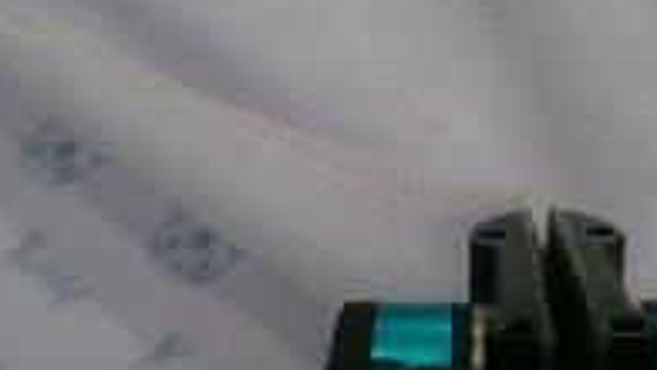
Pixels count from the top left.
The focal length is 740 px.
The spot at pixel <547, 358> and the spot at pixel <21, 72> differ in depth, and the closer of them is the spot at pixel <547, 358>.
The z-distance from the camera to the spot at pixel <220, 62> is 19 cm.
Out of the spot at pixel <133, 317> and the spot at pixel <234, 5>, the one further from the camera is the spot at pixel <234, 5>.
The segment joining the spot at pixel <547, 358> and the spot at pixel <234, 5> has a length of 15 cm.
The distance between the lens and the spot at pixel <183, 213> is 18 cm.
